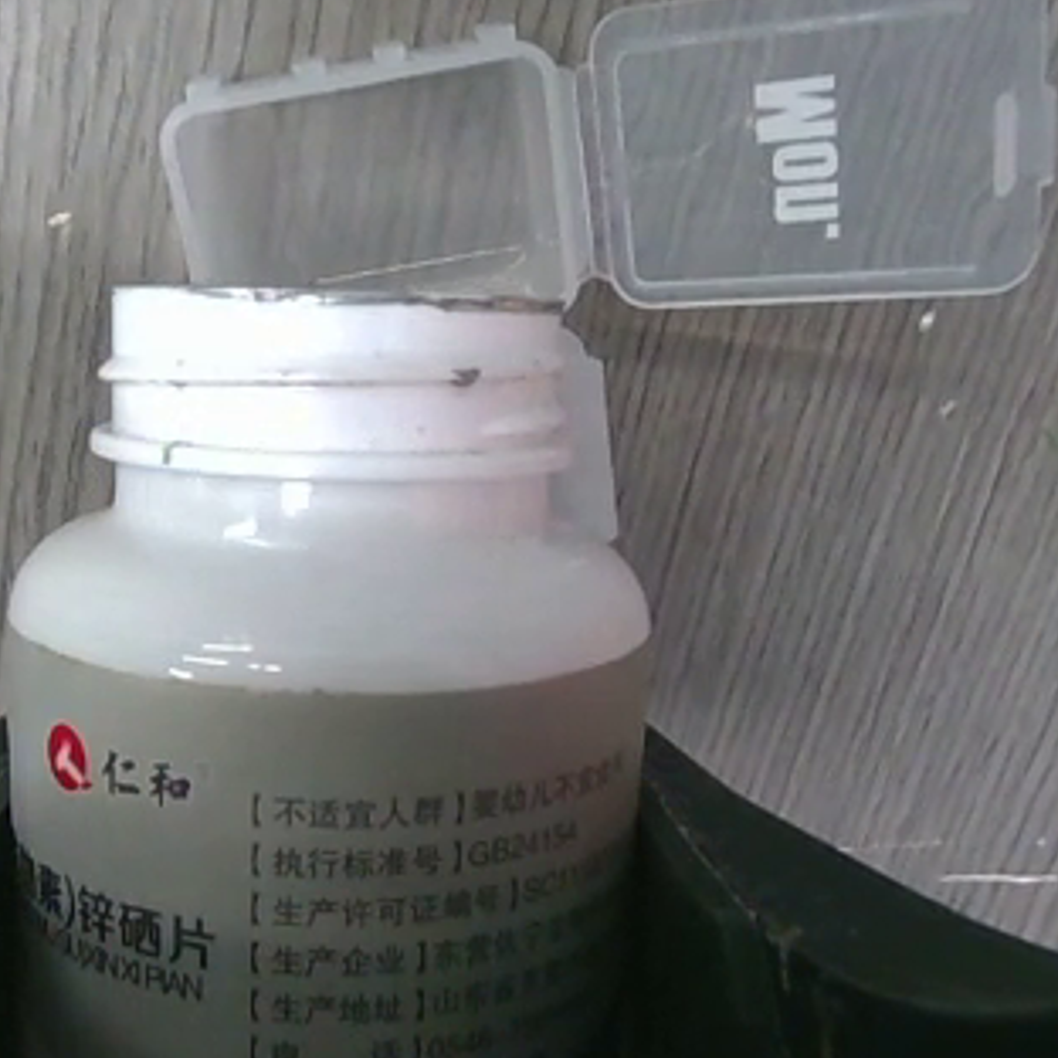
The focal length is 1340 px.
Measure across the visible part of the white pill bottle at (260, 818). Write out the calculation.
Real size ≈ 4.6 cm
Endpoints: (15, 818), (632, 818)
Size in the image = 632 - 15 = 617 px
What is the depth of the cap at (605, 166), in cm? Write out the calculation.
Real size ≈ 7.8 cm
Endpoints: (177, 214), (1053, 117)
Size in the image = √((1053 - 177)² + (214 - 117)²) = 881 px
Depth = focal length × real size / size in the image = 1340 × 7.8 / 881 = 11.9 cm
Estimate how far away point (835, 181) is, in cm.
11.9
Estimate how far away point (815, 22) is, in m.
0.11
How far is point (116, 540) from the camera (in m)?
0.09
